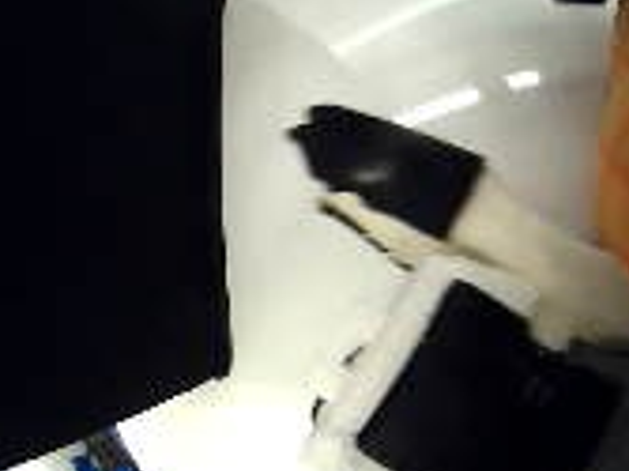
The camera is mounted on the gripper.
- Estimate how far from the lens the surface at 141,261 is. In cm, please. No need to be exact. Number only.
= 11
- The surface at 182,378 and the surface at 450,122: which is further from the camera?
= surface at 182,378
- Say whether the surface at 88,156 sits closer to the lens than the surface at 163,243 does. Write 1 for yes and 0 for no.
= 1
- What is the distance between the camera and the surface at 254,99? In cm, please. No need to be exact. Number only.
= 14
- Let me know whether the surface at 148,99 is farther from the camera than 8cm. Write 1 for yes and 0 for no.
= 1
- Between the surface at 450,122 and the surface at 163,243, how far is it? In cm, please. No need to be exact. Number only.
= 13
